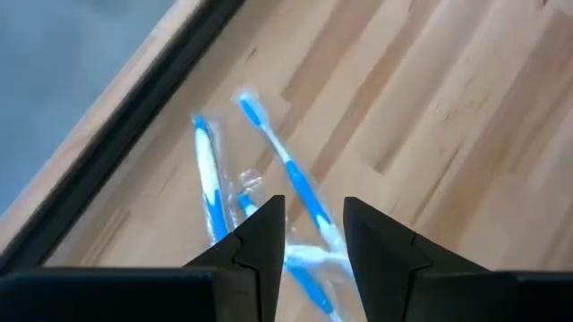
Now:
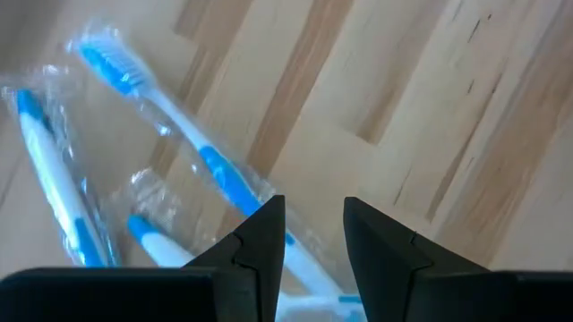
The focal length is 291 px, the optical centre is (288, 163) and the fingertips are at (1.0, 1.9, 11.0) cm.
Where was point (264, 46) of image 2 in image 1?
[327, 111]
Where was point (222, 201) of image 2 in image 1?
[293, 193]
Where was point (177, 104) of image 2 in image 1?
[276, 135]
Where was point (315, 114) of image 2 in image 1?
[351, 153]
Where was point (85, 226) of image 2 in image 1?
[219, 194]
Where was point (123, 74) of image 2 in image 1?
[255, 116]
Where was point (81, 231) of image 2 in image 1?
[218, 197]
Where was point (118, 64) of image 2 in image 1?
[255, 110]
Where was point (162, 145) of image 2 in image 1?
[264, 156]
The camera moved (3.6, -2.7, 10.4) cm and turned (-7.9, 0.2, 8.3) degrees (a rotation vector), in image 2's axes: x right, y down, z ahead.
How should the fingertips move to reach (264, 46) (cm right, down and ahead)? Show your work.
Same point in image 1: (327, 111)
Lens distortion: small
With the camera's turn undone = (327, 111) rotated by (7.9, -0.2, -8.3) degrees = (316, 63)
Disparity in x = 316 − 264 = 52 px
Pixels from centre = 316 − 288 = 28 px
Depth = (focal length × move right − pixels from centre × move ahead) ÷ disparity = (291 × 3.6 − 28 × 10.4) ÷ 52 = (1047.6 − 291.2) ÷ 52 = 756.4 ÷ 52 = 14.5 cm
Right of the camera = (x − centre x) × depth ÷ focal length = (264 − 288) × 14.5 ÷ 291 = -1.2 cm
Down from the camera = (y − centre y) × depth ÷ focal length = (46 − 163) × 14.5 ÷ 291 = -5.8 cm
From the fingertips = (right, down, depth) − fingertips = (-1.2, -5.8, 14.5) − (1.0, 1.9, 11.0) = (-2.2, -7.7, 3.5) cm
Would closing now pinch that exact spot? no
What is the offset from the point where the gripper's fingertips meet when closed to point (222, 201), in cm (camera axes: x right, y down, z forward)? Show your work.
Same point in image 1: (293, 193)
Lens distortion: small
With the camera's turn undone = (293, 193) rotated by (7.9, -0.2, -8.3) degrees = (293, 152)
Disparity in x = 293 − 222 = 71 px
Pixels from centre = 293 − 288 = 5 px
Depth = (focal length × move right − pixels from centre × move ahead) ÷ disparity = (291 × 3.6 − 5 × 10.4) ÷ 71 = (1047.6 − 52) ÷ 71 = 995.6 ÷ 71 = 14.0 cm
Right of the camera = (x − centre x) × depth ÷ focal length = (222 − 288) × 14.0 ÷ 291 = -3.2 cm
Down from the camera = (y − centre y) × depth ÷ focal length = (201 − 163) × 14.0 ÷ 291 = 1.8 cm
From the fingertips = (right, down, depth) − fingertips = (-3.2, 1.8, 14.0) − (1.0, 1.9, 11.0) = (-4.2, -0.1, 3.0) cm
Would closing now pinch that exact spot? no
